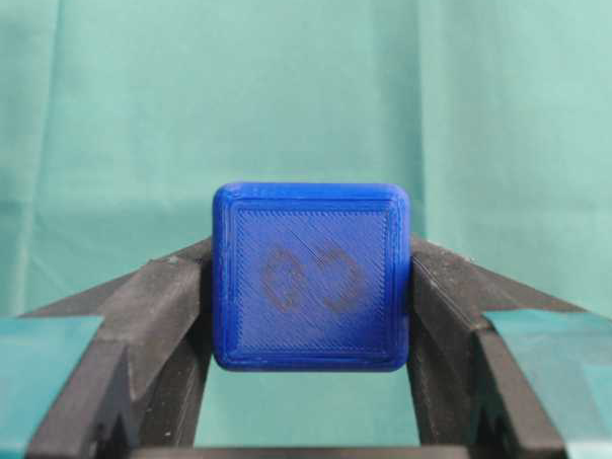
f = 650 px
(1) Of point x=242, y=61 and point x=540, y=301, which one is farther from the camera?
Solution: Point x=242, y=61
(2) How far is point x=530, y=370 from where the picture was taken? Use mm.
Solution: 90 millimetres
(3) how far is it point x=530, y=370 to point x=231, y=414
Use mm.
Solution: 305 millimetres
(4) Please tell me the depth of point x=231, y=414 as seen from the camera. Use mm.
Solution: 373 millimetres
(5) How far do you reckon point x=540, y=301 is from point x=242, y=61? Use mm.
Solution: 343 millimetres
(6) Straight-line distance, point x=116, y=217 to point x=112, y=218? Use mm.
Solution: 2 millimetres
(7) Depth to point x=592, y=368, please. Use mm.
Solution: 91 millimetres
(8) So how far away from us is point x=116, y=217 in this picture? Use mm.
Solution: 397 millimetres
